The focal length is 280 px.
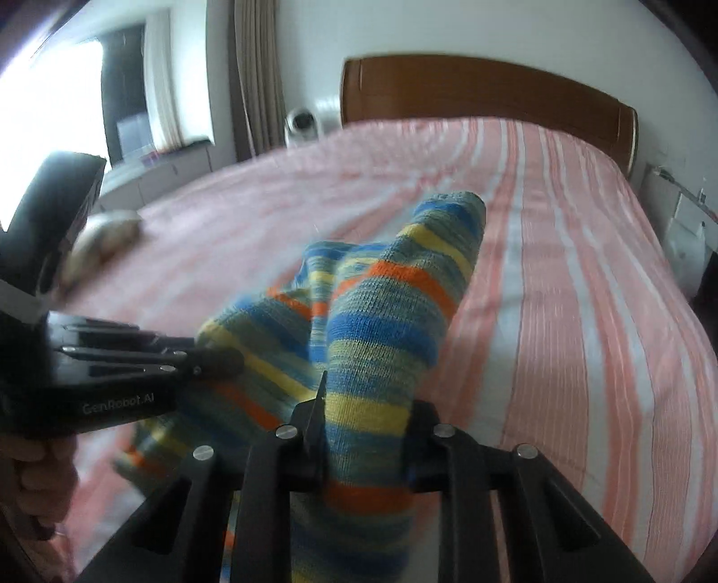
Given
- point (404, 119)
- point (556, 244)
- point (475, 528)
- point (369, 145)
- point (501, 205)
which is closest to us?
point (475, 528)

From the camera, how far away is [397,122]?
3.949 ft

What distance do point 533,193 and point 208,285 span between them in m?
0.712

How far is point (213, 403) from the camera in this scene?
0.467 ft

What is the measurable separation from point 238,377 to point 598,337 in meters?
0.317

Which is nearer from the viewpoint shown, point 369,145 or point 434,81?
point 369,145

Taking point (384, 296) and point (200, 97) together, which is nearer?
point (384, 296)

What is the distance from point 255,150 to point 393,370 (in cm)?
233.7

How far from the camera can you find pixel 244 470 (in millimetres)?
63

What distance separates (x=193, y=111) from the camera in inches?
62.72

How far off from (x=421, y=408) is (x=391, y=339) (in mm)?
29

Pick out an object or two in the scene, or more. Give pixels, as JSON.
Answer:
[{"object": "window", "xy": [54, 103]}]

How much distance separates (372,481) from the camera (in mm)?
71

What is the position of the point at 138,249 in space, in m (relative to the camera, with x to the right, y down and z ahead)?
(-0.396, -0.106, 0.367)

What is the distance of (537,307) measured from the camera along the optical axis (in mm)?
237

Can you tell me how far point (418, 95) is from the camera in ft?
3.721

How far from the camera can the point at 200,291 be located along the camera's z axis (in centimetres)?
26.2

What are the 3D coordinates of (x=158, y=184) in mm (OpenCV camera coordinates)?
(-1454, -889, 1437)
